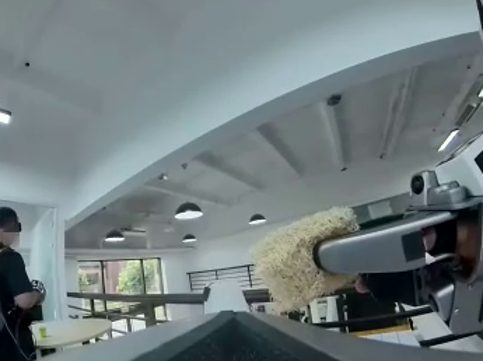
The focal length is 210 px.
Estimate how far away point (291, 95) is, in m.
1.279
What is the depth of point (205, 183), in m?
6.264
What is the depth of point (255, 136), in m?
4.555
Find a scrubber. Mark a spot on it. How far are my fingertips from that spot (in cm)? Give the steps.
Where the fingertips would meet: at (248, 308), depth ≈ 11.0 cm
Scrubber: at (304, 260), depth ≈ 16.5 cm
Ahead = object depth − fingertip depth = 16.5 − 11.0 = 5.5 cm
Right of the fingertips ≈ 4.9 cm
Down from the fingertips ≈ -1.3 cm
Straight-line distance = √(ahead² + right² + down²) = √(5.5² + 4.9² + (-1.3)²) = 7.5 cm
